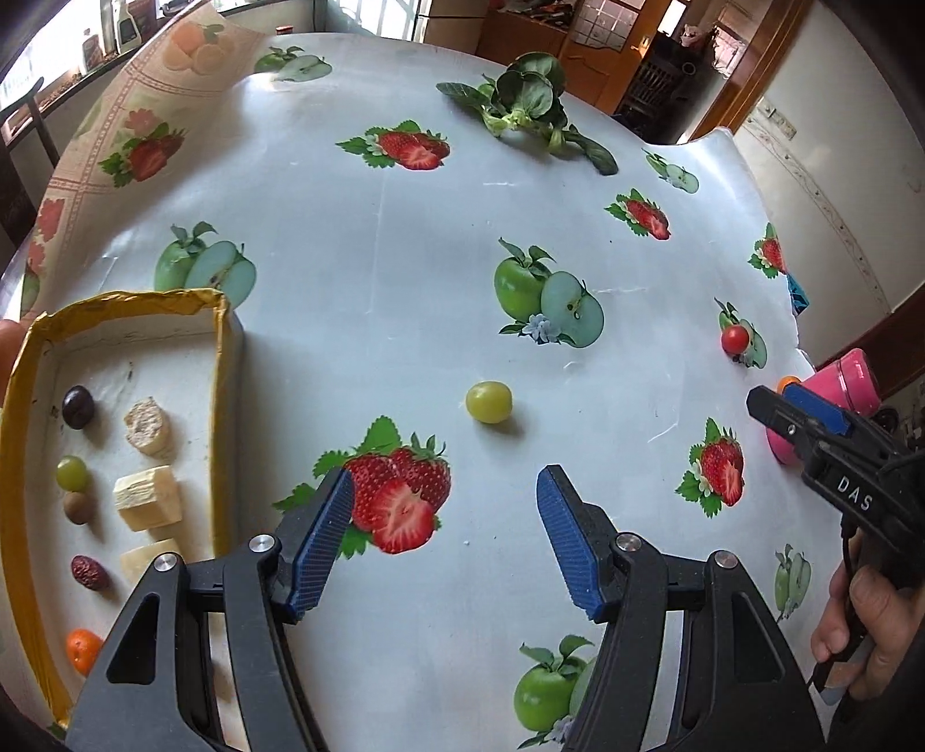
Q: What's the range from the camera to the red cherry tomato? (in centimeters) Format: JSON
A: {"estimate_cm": 25.4}
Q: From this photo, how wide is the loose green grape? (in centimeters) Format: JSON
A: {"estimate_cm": 2.7}
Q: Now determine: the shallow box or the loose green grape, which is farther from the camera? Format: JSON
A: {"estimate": "loose green grape"}
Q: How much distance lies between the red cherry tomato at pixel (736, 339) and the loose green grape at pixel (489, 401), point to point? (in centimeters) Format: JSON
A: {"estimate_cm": 26.6}
